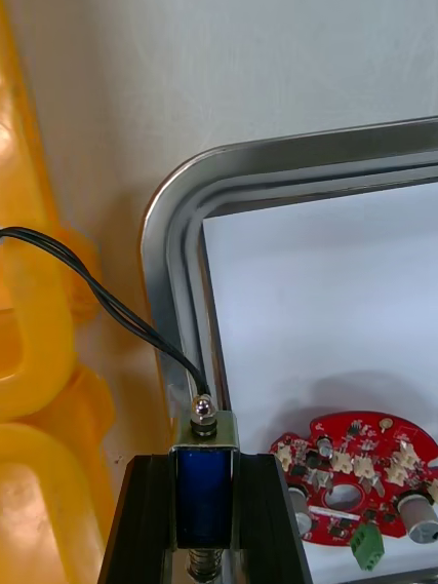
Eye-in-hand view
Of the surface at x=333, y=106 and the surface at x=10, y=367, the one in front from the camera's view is the surface at x=10, y=367.
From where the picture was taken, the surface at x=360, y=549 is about twenty-one centimetres away.
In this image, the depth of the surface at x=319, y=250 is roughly eighteen centimetres.
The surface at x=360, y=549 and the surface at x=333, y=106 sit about twenty-two centimetres from each other.
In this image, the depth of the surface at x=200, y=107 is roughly sixteen centimetres.
